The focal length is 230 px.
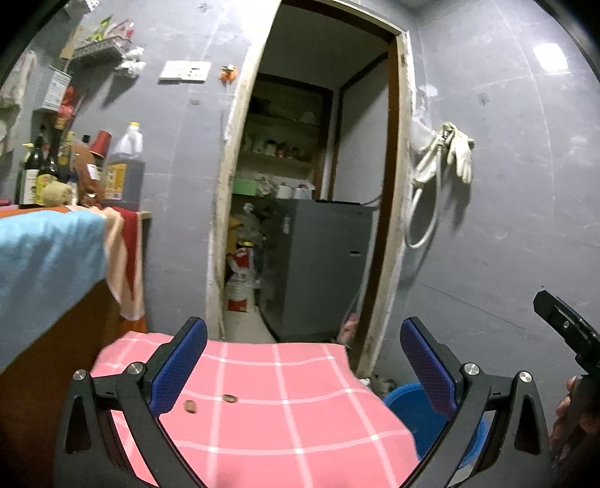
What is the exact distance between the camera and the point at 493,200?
1.923 feet

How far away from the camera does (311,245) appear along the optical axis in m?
1.198

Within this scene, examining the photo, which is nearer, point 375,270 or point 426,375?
point 426,375

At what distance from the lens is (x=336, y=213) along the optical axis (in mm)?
1223

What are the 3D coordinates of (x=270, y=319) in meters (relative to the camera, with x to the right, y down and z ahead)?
(-0.202, 0.427, 1.436)

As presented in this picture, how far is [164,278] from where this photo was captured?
25.91 inches

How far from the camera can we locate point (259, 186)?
186.5 centimetres

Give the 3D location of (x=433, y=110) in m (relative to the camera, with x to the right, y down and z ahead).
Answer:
(0.641, -0.692, 0.820)

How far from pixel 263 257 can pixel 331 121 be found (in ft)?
4.642

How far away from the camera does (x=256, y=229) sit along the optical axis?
1720mm

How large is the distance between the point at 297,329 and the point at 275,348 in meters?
0.851

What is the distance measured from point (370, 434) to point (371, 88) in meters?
1.917

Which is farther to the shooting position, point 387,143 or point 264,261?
point 264,261

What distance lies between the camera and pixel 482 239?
63.8 centimetres

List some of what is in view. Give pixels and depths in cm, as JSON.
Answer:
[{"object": "pink checked tablecloth", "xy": [285, 423], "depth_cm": 26.2}]

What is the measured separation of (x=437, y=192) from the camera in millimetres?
768

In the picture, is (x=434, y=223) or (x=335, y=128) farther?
(x=335, y=128)

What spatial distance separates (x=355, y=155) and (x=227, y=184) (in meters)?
1.224
